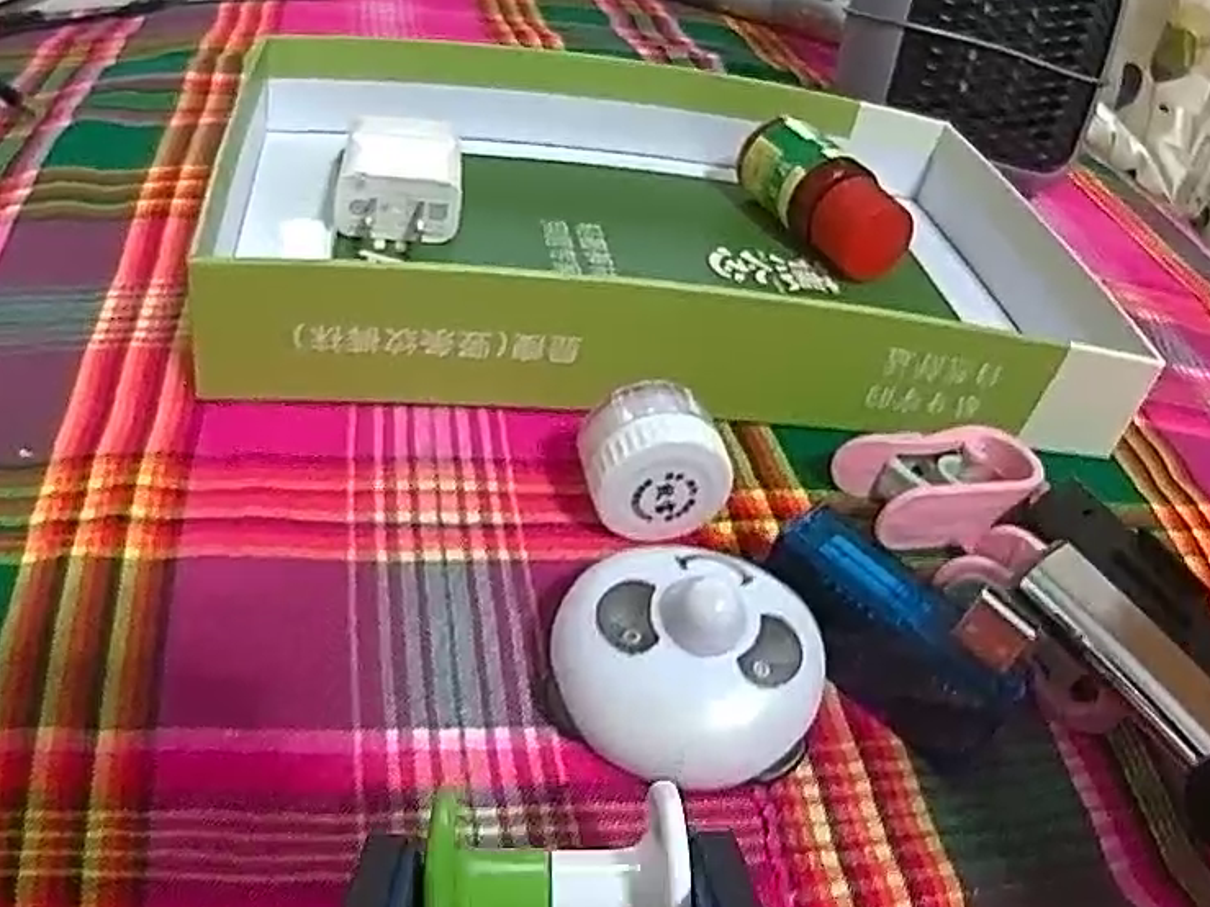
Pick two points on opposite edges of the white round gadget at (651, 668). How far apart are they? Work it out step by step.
Actual size ≈ 4.4 cm
Edges: (552, 668), (824, 668)
Size in the image = 824 - 552 = 272 px
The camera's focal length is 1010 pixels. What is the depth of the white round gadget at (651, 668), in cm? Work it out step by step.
Distance = focal length · actual size / size in the image = 1010 · 4.4 / 272 = 16.3 cm
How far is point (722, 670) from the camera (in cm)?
15.5
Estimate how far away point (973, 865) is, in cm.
15.9
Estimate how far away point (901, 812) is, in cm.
16.4
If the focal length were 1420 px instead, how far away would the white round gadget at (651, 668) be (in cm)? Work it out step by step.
Distance = focal length · actual size / size in the image = 1420 · 4.4 / 272 = 23.0 cm
